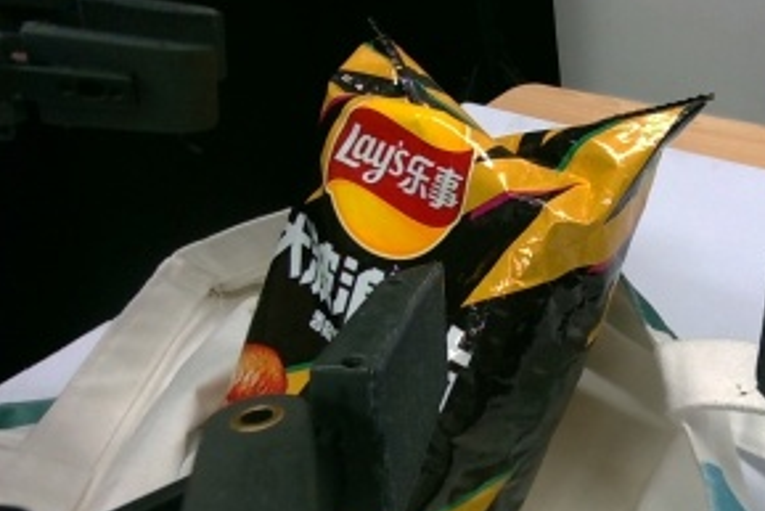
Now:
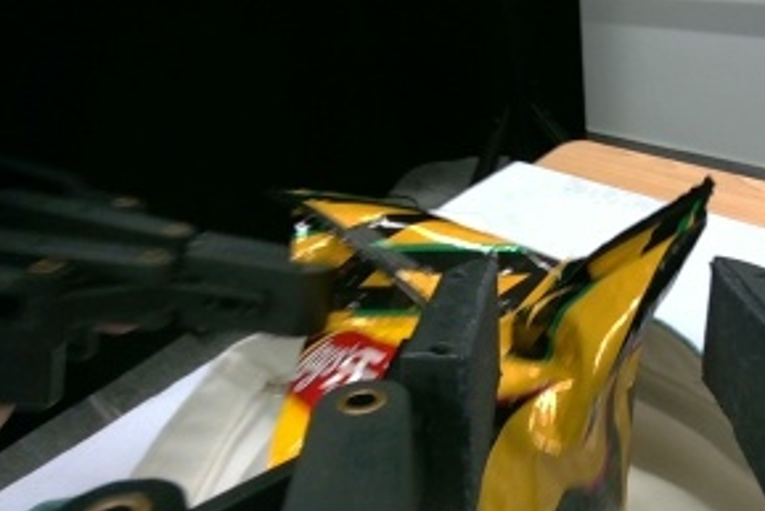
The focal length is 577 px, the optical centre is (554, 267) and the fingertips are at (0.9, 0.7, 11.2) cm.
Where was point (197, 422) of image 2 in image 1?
[145, 321]
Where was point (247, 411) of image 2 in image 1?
[193, 316]
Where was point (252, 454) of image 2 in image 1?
[196, 353]
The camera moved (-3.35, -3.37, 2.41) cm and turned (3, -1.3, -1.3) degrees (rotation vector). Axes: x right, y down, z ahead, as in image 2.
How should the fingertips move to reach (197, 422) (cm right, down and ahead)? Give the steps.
Same point in image 1: (145, 321)
Lens distortion: small
With the camera's turn undone = (145, 321) rotated by (-3, 1.3, 1.3) degrees = (161, 341)
Parallax in y = 341 - 422 = -81 px
Pixels from centre = 341 - 267 = 74 px
Depth = (focal length * move down - pixels from centre * move ahead) / parallax = (577 * (-3.37) - 74 * 2.41) / (-81) = (-1944.49 - 178.34) / (-81) = -2122.83 / (-81) = 26.2 cm
Right of the camera ~ -16.4 cm
Down from the camera ~ 7.1 cm
Offset = (right, down, depth) - fingertips = (-16.4, 7.1, 26.2) - (0.9, 0.7, 11.2) = (-17.3, 6.4, 15.0) cm
Between the fingers? no
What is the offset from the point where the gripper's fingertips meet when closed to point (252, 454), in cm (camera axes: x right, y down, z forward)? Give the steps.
Same point in image 1: (196, 353)
Lens distortion: small
With the camera's turn undone = (196, 353) rotated by (-3, 1.3, 1.3) degrees = (209, 375)
Parallax in y = 375 - 454 = -79 px
Pixels from centre = 375 - 267 = 108 px
Depth = (focal length * move down - pixels from centre * move ahead) / parallax = (577 * (-3.37) - 108 * 2.41) / (-79) = (-1944.49 - 260.28) / (-79) = -2204.77 / (-79) = 27.9 cm
Right of the camera ~ -14.8 cm
Down from the camera ~ 9.1 cm
Offset = (right, down, depth) - fingertips = (-14.8, 9.1, 27.9) - (0.9, 0.7, 11.2) = (-15.7, 8.4, 16.7) cm
Between the fingers? no
